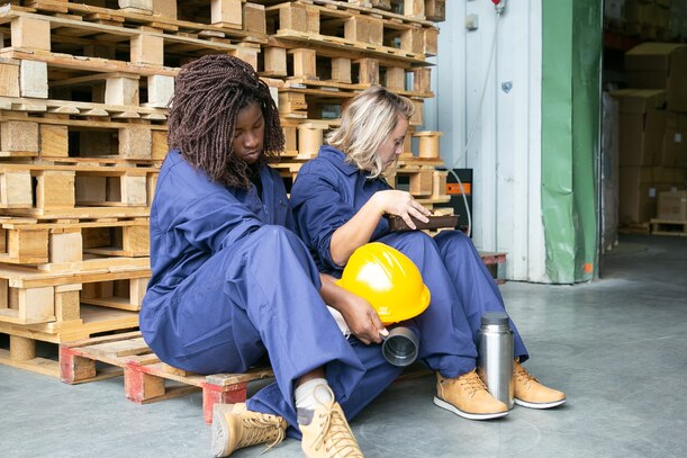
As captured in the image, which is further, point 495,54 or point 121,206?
point 495,54

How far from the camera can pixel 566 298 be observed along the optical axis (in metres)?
6.84

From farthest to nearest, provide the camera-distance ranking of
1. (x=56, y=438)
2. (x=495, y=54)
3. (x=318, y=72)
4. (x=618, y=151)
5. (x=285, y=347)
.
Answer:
1. (x=618, y=151)
2. (x=495, y=54)
3. (x=318, y=72)
4. (x=56, y=438)
5. (x=285, y=347)

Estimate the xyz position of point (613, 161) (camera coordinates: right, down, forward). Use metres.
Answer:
(3.46, -0.87, 11.55)

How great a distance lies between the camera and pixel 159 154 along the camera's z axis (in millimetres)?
4851

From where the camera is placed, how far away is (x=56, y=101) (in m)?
4.41

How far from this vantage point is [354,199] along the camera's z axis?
3.95 metres

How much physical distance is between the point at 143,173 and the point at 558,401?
2413mm

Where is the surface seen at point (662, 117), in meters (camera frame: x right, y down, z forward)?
(4.68, -1.63, 13.19)

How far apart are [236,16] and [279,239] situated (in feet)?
8.91

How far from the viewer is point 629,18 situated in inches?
545

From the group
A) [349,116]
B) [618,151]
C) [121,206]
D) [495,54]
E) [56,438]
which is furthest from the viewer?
[618,151]

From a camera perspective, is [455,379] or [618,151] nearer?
[455,379]

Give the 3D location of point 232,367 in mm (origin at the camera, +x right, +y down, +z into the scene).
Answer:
(-423, 526, 3420)

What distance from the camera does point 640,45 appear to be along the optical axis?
1398 centimetres

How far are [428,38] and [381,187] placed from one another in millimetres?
2926

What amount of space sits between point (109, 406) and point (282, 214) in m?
1.07

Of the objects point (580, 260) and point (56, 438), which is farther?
point (580, 260)

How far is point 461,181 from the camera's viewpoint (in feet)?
26.7

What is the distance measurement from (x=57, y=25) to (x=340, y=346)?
8.50ft

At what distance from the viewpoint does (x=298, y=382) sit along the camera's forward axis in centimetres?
283

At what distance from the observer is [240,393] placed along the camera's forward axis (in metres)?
3.40

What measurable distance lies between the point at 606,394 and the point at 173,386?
6.31 ft
